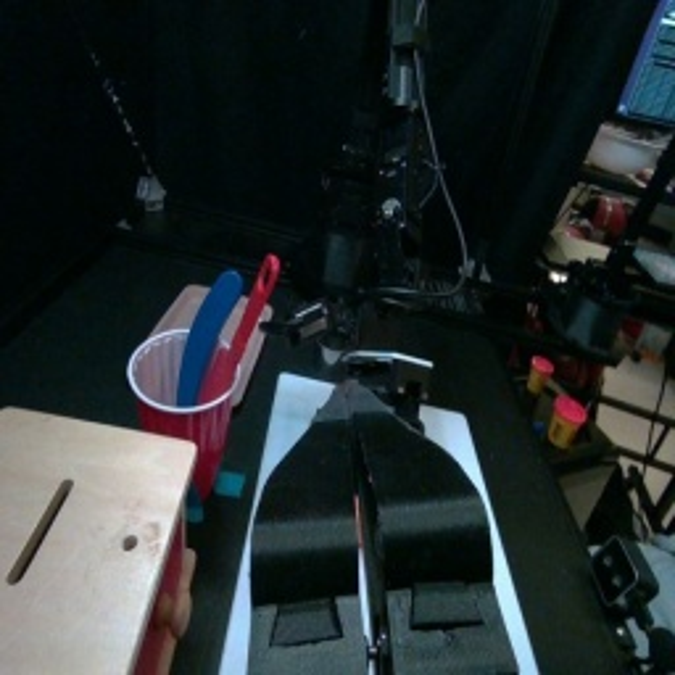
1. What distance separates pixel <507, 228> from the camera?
Approximately 34.5in.
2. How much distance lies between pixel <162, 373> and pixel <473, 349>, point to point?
About 20.9in.
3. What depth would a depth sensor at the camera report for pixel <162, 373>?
Pixel <162, 373> sits about 16.0in away.
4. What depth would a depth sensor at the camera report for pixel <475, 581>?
2.7in or so.
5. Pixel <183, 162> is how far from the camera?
Somewhere near 34.1in.
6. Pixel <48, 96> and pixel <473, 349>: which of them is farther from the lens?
Pixel <473, 349> is farther.
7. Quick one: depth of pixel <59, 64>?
About 23.0in.
